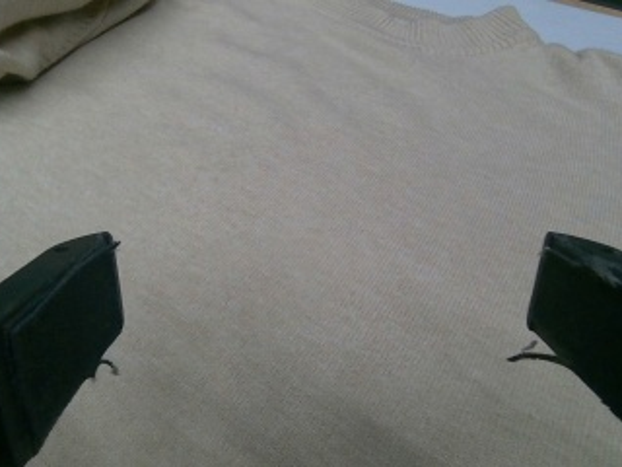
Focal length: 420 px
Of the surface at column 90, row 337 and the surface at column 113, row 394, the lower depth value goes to the surface at column 90, row 337.
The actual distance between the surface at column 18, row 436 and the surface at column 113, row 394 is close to 67 millimetres.
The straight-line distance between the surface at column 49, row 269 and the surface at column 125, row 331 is 69 millimetres.
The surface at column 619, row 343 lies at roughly 72 millimetres from the camera.
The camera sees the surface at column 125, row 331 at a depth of 132 millimetres.
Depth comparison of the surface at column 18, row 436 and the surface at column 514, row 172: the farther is the surface at column 514, row 172.
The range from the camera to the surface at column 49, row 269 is 70 millimetres.
